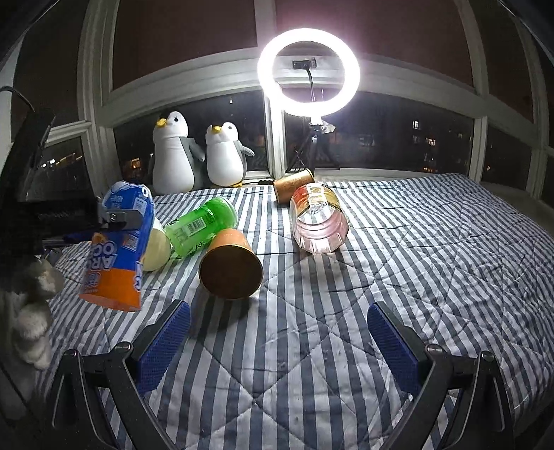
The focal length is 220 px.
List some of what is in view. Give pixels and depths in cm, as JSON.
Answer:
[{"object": "striped quilt", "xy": [312, 330], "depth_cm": 20.4}]

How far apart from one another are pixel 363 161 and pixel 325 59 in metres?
0.397

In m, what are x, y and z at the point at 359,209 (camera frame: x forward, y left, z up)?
(0.449, -0.178, 0.034)

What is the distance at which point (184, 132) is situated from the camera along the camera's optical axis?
605 millimetres

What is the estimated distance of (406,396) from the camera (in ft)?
0.395

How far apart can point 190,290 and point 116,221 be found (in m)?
0.162

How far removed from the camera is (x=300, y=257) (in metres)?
0.320

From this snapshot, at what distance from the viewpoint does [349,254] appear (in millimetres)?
313

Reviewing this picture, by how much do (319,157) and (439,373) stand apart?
2.483 feet

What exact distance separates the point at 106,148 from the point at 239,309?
900 millimetres

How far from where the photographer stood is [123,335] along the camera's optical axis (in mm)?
196

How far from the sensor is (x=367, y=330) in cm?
19.5

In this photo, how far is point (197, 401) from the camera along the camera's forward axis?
0.442ft

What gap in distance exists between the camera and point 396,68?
51.1 cm

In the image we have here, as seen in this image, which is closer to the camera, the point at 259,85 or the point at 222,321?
the point at 222,321

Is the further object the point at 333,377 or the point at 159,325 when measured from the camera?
the point at 333,377

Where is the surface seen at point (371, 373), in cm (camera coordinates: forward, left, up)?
(15.0, -8.7, -13.3)

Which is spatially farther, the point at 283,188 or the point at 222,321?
the point at 283,188
